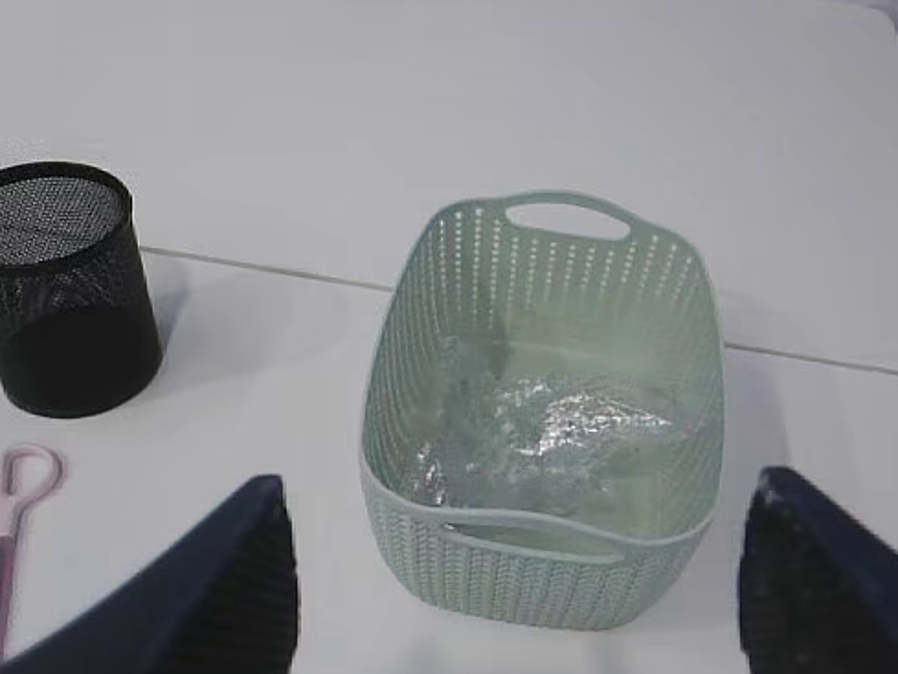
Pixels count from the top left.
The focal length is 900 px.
Where does the basket at [550, 434] sit laterally compared with the fingertips?
A: 21 mm to the right B: 21 mm to the left

A

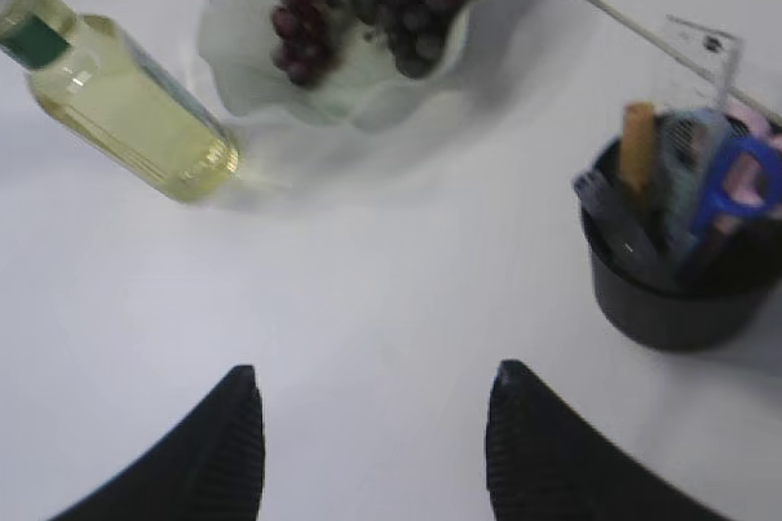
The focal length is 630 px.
Where does the bottle at [122, 91] sit laterally compared with the fingertips?
A: 139 mm to the right B: 139 mm to the left

B

